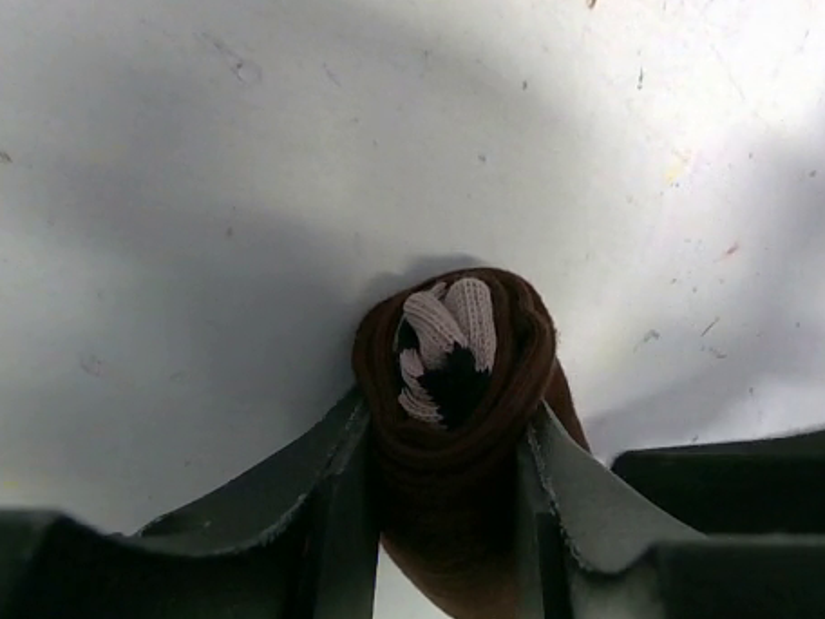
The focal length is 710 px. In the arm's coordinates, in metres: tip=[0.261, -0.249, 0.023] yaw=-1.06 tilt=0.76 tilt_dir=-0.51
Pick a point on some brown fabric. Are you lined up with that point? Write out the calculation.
Brown fabric: pixel (442, 484)
Where the gripper would land if lowered vertically: (409, 364)
Error right in the image: about -0.017 m (as if seen from straight overhead; perspective puts the point's pixel right of the landing spot)
Error up in the image: about 0.002 m
Image right, in the arm's axes = (cos(yaw), sin(yaw)) = (cos(-1.06), sin(-1.06)) = (0.489, -0.872)
Image up, in the arm's axes = (-sin(yaw), cos(yaw)) = (0.872, 0.489)
Move = error right * image right + error up * image up = -0.017 * (0.489, -0.872) + 0.002 * (0.872, 0.489) = (-0.007, 0.016) m
New position = tip + move = (0.261, -0.249) + (-0.007, 0.016) = (0.254, -0.233) m
Distance to move = sqrt((-0.007)^2 + 0.016^2) = 0.017 m
Lined up (within 0.02 m)? 0.017 < 0.02, so yes
